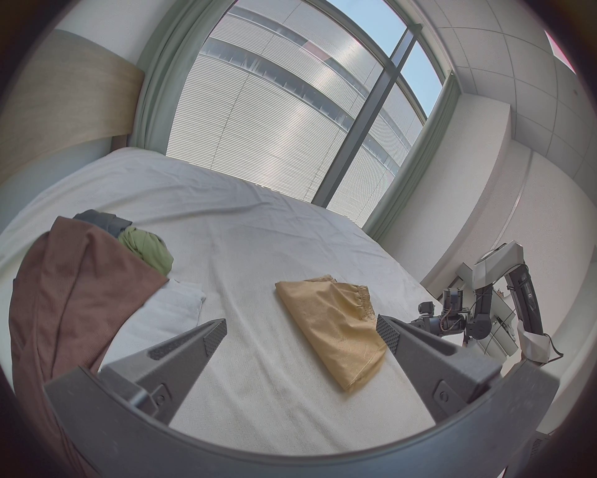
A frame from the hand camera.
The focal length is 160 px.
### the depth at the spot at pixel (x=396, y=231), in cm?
191.7

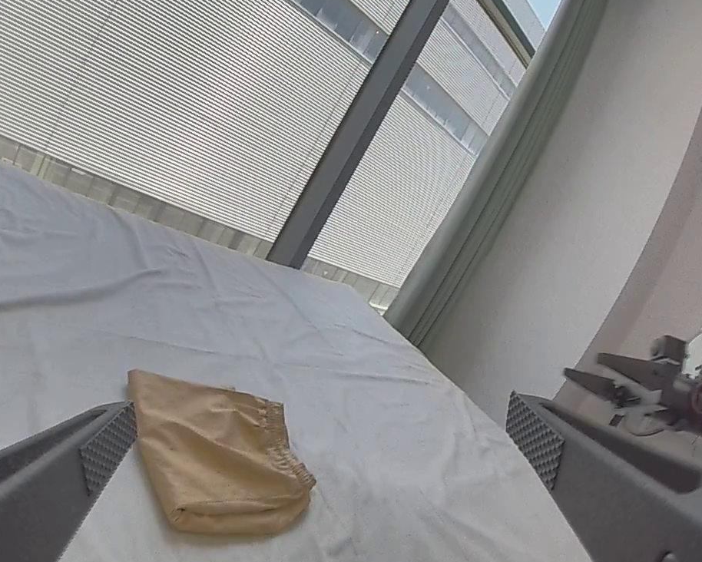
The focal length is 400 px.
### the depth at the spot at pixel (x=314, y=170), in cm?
166.6

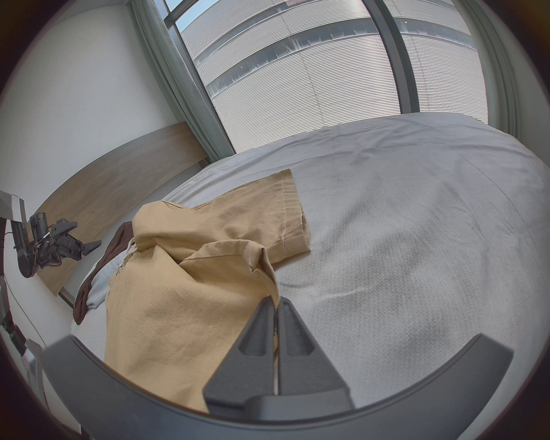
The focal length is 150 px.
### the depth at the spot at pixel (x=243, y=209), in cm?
21.8

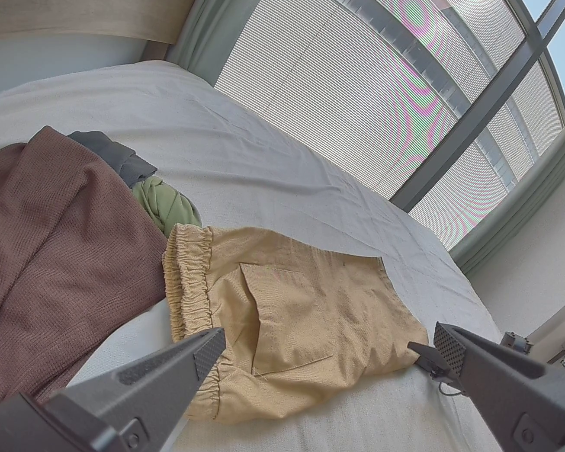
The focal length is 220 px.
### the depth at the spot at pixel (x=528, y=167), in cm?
108.6

